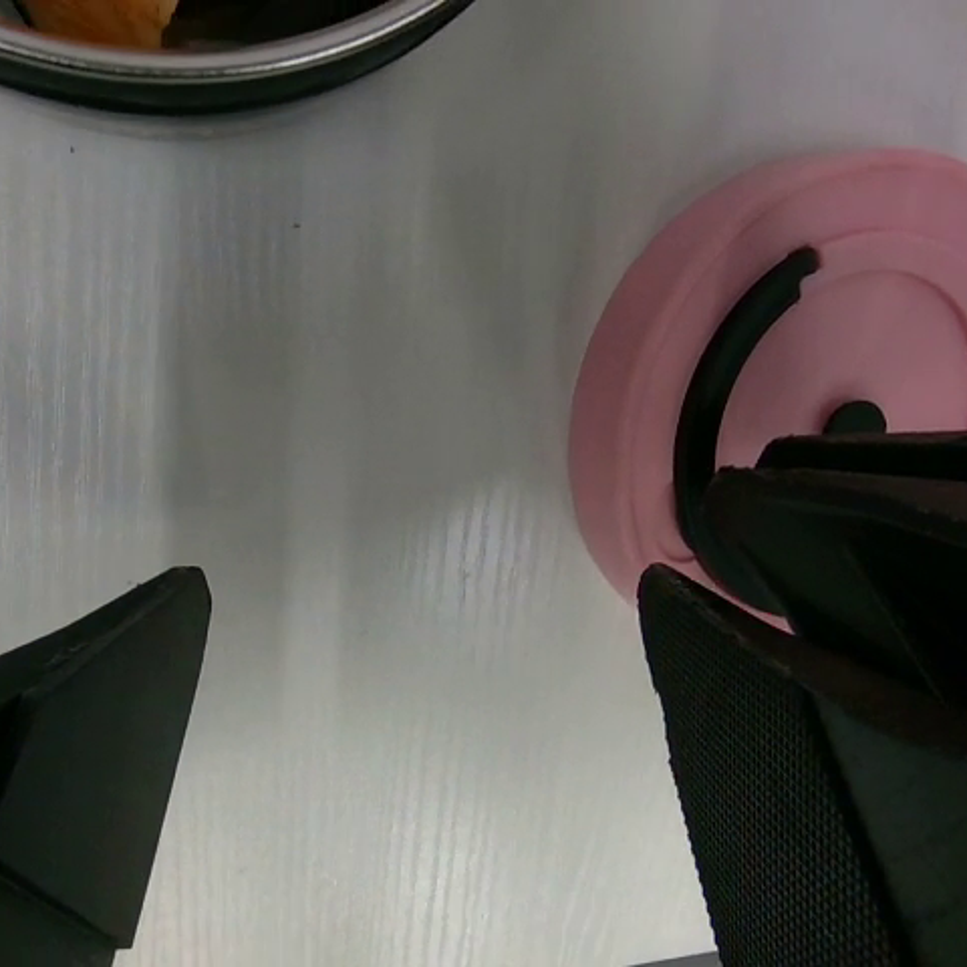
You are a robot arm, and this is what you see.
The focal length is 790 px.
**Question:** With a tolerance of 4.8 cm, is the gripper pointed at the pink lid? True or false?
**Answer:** False

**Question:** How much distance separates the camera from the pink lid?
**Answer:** 17.5 cm

